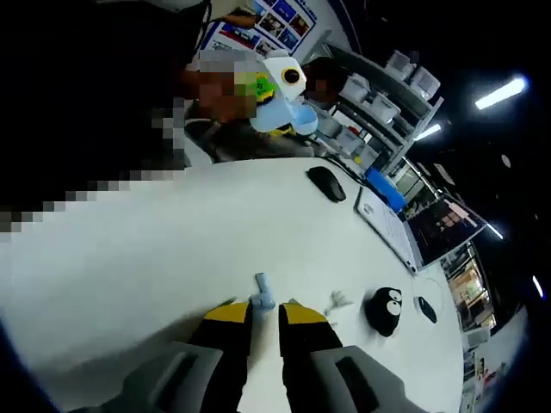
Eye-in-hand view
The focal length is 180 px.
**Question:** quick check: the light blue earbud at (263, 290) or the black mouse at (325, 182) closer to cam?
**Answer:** the light blue earbud

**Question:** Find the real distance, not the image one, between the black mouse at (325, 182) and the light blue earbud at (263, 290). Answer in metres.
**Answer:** 0.273 m

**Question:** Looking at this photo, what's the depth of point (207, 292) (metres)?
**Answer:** 0.117 m

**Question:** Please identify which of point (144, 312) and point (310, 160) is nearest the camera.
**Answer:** point (144, 312)

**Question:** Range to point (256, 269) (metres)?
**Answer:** 0.153 m

